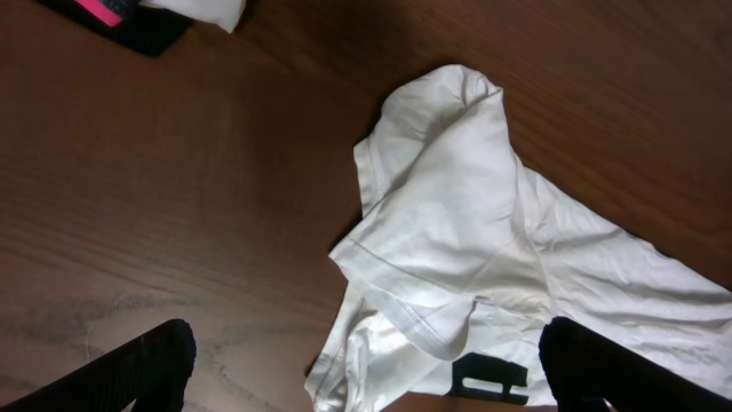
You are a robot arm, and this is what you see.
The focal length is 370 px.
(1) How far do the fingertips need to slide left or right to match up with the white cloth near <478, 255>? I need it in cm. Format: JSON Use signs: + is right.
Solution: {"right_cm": 9.3}
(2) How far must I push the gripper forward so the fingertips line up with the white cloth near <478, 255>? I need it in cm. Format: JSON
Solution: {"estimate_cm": 19.5}
